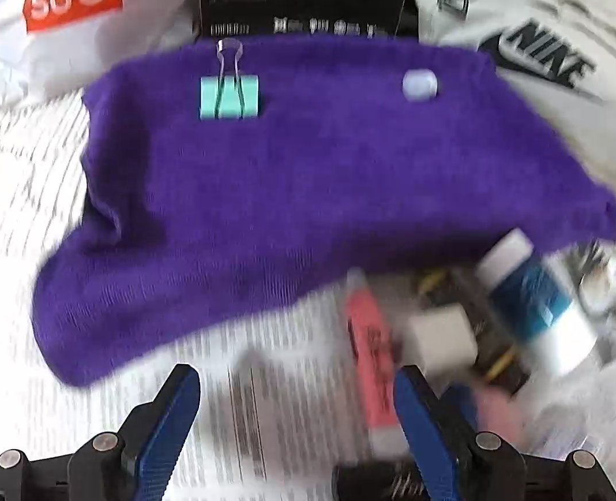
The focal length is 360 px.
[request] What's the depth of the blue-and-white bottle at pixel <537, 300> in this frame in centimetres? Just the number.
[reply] 14.9
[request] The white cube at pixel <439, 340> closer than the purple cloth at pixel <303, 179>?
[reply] Yes.
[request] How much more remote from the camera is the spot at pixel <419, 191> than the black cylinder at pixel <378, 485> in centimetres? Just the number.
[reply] 9.7
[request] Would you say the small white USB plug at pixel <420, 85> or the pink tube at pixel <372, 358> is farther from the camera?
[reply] small white USB plug
